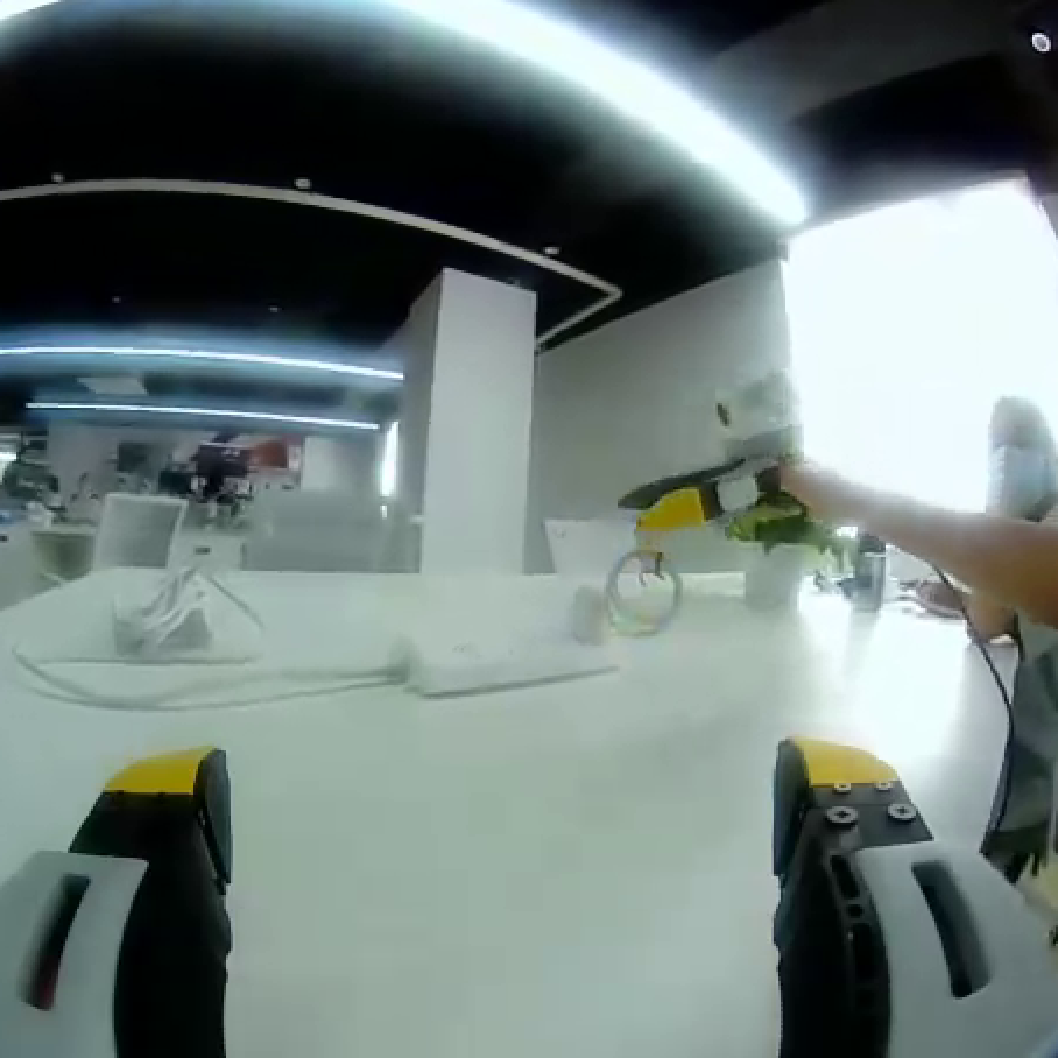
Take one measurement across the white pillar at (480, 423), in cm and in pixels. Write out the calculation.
Physical span ≈ 82.0 cm
Opposite edges: (401, 419), (529, 426)
Apparent span = √((529 - 401)² + (426 - 419)²) = 128 px
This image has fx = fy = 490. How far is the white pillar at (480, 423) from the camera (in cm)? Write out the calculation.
Distance = focal length × physical span / apparent span = 490 × 82.0 / 128 = 313.9 cm
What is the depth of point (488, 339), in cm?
294.3
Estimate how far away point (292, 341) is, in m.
3.932
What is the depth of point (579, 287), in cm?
299.2
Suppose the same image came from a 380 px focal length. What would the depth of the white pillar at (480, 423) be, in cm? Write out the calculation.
Distance = focal length × physical span / apparent span = 380 × 82.0 / 128 = 243.4 cm
